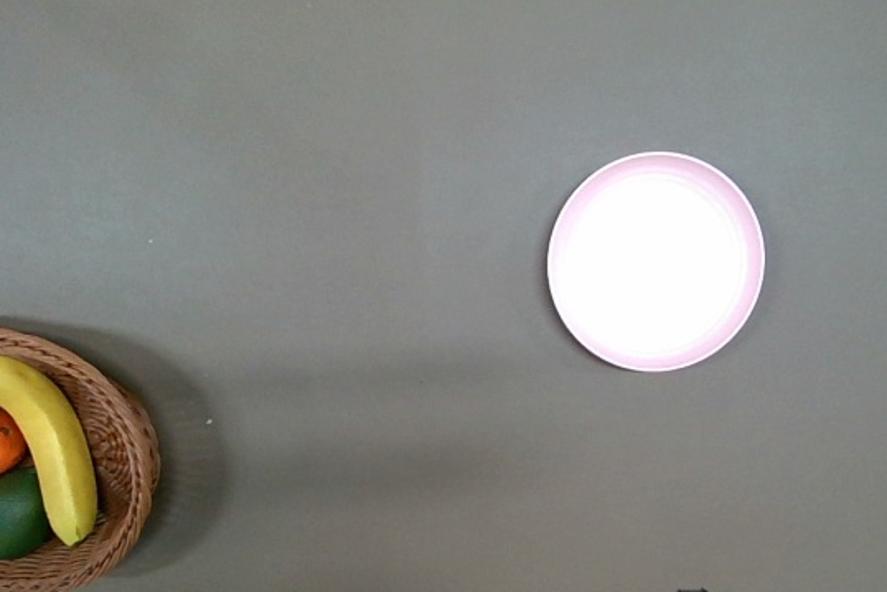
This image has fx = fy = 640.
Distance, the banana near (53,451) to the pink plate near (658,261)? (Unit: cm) 57.7 centimeters
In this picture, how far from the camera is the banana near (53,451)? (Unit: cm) 57.1 centimeters
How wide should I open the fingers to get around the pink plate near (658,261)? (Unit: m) 0.199 meters
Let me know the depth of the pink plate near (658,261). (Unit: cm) 59.0 centimeters
